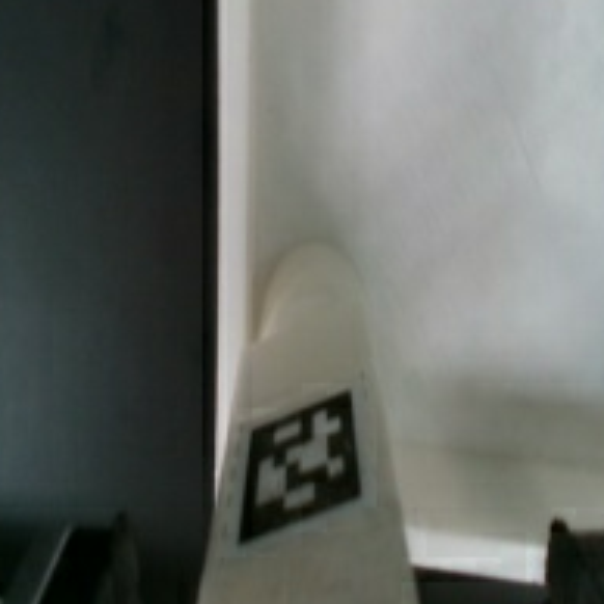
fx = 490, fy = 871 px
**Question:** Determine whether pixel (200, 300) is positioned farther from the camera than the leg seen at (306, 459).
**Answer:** yes

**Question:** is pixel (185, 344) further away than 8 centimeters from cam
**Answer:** yes

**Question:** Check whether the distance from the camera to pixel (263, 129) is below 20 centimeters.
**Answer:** yes

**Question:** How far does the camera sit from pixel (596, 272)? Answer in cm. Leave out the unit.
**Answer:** 14.7

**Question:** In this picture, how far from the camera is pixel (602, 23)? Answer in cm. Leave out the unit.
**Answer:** 13.3

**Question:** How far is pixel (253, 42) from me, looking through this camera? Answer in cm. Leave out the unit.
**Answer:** 13.3

